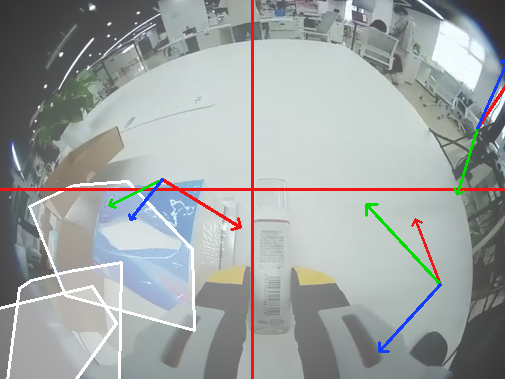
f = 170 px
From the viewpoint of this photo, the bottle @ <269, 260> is 105 mm away.
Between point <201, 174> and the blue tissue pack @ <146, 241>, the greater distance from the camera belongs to point <201, 174>.
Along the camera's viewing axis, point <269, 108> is 226 mm out.
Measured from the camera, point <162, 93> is 319 mm away.
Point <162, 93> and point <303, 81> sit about 355 mm from each other.
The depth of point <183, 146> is 206 mm.
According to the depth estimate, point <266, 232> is 115 mm from the camera.
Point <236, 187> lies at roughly 169 mm from the camera.
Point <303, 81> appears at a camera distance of 267 mm.
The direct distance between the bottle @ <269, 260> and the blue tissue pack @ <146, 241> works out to 87 mm.
